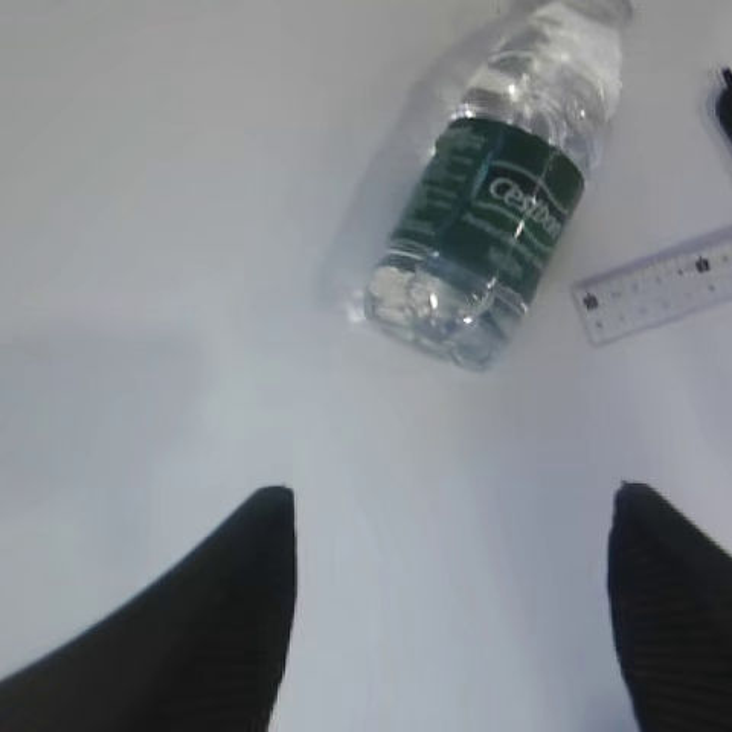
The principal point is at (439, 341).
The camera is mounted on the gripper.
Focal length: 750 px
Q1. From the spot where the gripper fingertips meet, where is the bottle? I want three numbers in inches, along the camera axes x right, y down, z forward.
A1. (0.1, -1.9, 5.7)

